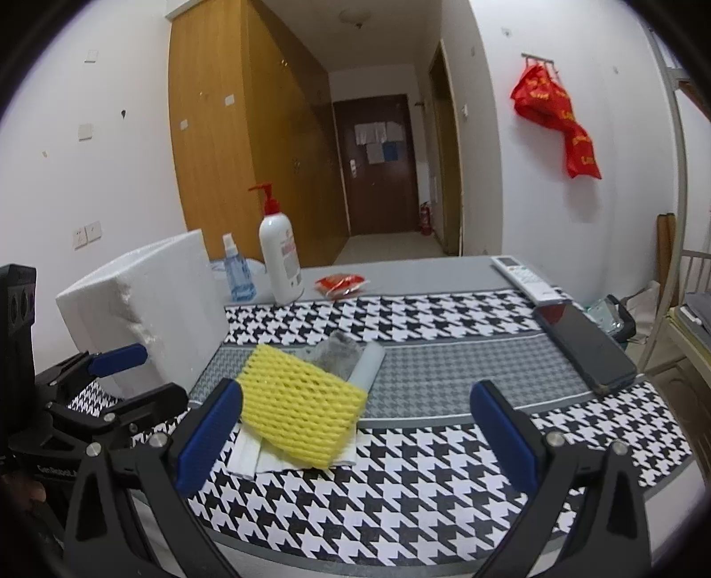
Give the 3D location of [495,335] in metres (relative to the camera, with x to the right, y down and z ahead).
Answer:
(0.167, 0.039, 0.296)

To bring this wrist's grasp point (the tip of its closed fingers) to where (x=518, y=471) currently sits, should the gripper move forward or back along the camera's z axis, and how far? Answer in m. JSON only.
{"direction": "back", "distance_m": 0.067}

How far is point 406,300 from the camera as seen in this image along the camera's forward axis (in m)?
0.404

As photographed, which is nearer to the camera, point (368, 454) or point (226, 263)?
point (368, 454)

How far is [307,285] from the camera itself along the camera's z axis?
0.508 metres

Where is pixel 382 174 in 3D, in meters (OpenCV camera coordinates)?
(0.373, -1.798, 3.505)

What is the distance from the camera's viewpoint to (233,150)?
1.252 meters

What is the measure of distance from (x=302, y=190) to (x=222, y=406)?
224.1 cm

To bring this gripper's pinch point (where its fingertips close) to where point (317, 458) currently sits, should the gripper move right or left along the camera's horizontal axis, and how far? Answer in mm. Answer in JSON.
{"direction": "left", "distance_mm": 28}

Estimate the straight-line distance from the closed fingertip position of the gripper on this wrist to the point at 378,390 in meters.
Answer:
0.132

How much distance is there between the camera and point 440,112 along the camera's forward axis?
209.7cm

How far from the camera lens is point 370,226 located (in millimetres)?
3886

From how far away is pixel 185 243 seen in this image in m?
0.284

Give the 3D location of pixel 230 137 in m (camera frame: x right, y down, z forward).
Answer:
(-0.710, -0.932, 1.212)

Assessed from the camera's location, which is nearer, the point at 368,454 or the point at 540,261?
the point at 368,454

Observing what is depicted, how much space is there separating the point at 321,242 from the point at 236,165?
1334 mm

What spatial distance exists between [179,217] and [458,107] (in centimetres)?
202.8

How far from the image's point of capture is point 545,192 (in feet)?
3.394

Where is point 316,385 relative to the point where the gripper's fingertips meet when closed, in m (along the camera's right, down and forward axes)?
(-0.032, 0.027, 0.074)

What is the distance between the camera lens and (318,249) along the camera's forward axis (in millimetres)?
2447

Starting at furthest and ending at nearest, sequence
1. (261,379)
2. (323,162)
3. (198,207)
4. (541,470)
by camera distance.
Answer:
(323,162)
(198,207)
(261,379)
(541,470)

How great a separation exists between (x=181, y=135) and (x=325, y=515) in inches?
75.69

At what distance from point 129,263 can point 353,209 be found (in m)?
3.720

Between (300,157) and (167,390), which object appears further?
(300,157)

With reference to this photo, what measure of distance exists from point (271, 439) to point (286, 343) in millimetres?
172

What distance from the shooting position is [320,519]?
140mm

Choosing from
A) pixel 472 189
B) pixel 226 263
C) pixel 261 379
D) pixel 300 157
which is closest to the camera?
pixel 261 379
